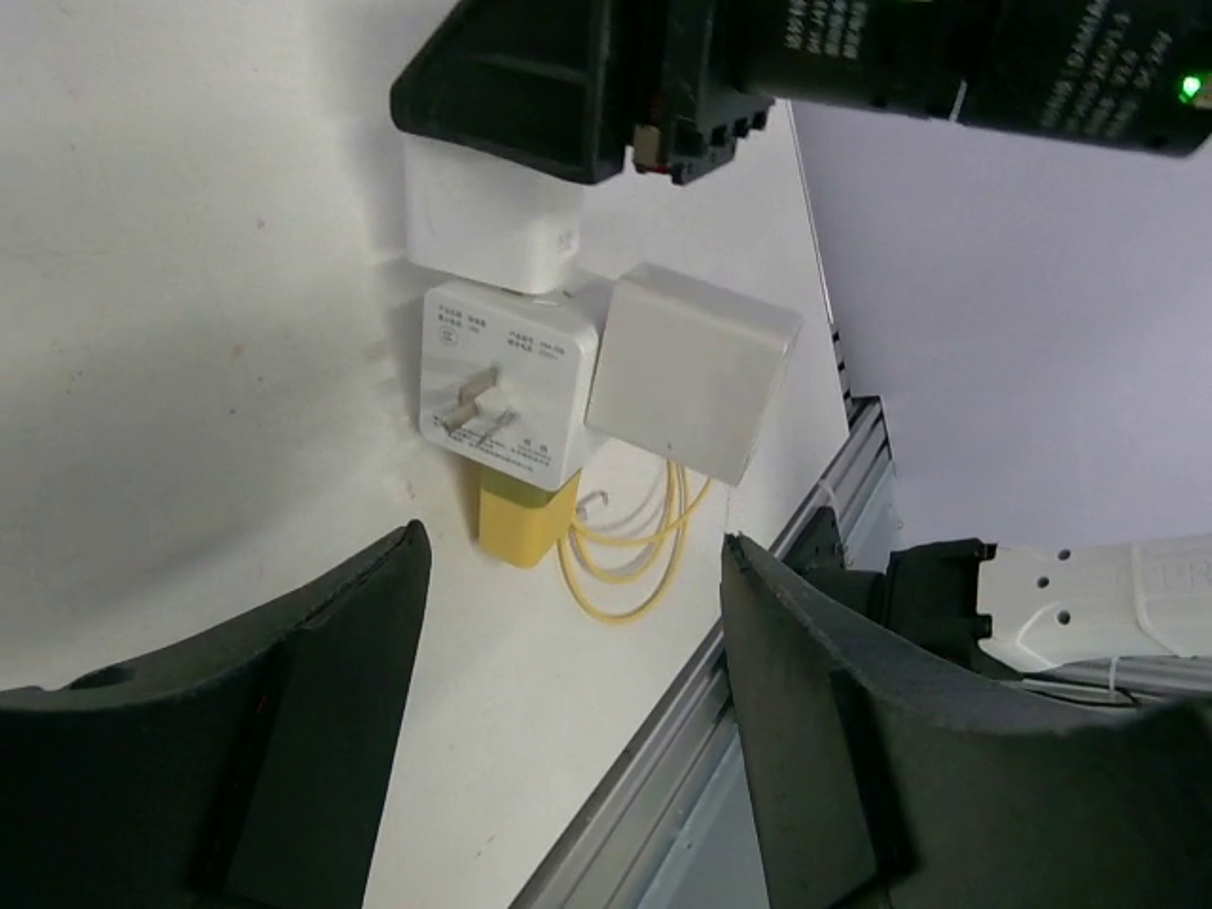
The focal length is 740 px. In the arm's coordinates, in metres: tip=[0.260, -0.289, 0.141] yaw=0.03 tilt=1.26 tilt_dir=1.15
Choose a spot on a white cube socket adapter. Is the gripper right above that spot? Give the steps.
White cube socket adapter: pixel (692, 360)
Where the gripper would land: (244, 549)
Gap right in the image ≈ 0.069 m
Gap up in the image ≈ 0.057 m
Image right, in the arm's axes = (cos(yaw), sin(yaw)) = (cos(0.03), sin(0.03)) = (1.000, 0.030)
Image up, in the arm's axes = (-sin(yaw), cos(yaw)) = (-0.030, 1.000)
Move = gap right × image right + gap up × image up = 0.069 × (1.000, 0.030) + 0.057 × (-0.030, 1.000) = (0.067, 0.059) m
New position = tip + move = (0.260, -0.289) + (0.067, 0.059) = (0.327, -0.230) m
Length of the move = √(0.067² + 0.059²) = 0.089 m
Lined up (within 0.02 m)? 0.089 ≥ 0.02, so no
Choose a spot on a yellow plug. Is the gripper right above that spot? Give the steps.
Yellow plug: pixel (523, 519)
Where the gripper would land: (244, 549)
Gap right in the image ≈ 0.083 m
Gap up in the image ≈ 0.014 m
Image right, in the arm's axes = (cos(yaw), sin(yaw)) = (cos(0.03), sin(0.03)) = (1.000, 0.030)
Image up, in the arm's axes = (-sin(yaw), cos(yaw)) = (-0.030, 1.000)
Move = gap right × image right + gap up × image up = 0.083 × (1.000, 0.030) + 0.014 × (-0.030, 1.000) = (0.083, 0.016) m
New position = tip + move = (0.260, -0.289) + (0.083, 0.016) = (0.343, -0.273) m
Length of the move = √(0.083² + 0.016²) = 0.085 m
Lined up (within 0.02 m)? 0.085 ≥ 0.02, so no
